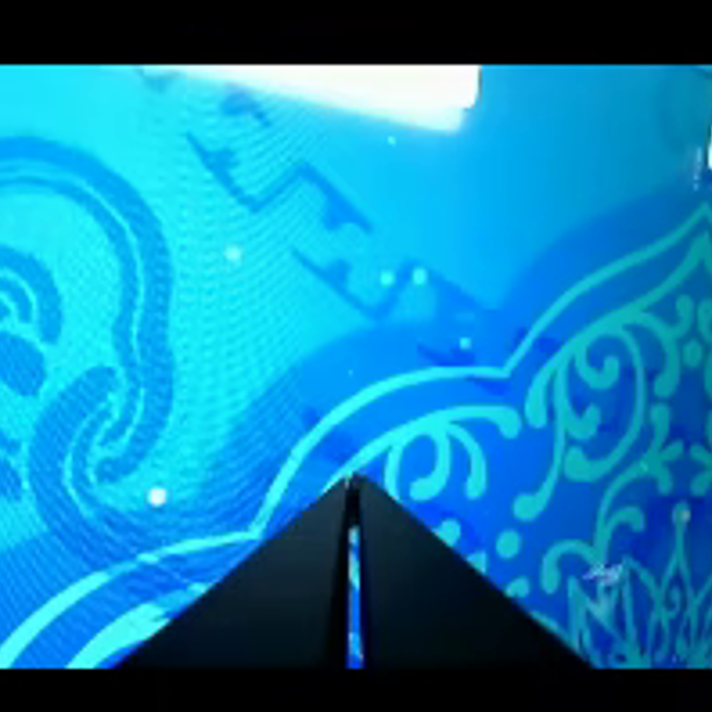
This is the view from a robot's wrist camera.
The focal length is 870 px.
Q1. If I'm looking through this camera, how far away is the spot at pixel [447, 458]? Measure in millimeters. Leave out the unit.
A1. 339

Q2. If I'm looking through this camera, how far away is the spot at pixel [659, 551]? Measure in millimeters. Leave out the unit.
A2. 391

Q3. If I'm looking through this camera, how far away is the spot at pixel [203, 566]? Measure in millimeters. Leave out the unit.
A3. 299

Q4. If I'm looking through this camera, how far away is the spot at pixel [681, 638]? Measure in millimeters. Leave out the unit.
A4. 400

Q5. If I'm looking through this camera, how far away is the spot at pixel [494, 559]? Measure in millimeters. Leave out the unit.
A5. 352

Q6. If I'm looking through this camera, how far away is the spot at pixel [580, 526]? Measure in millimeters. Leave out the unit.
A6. 370

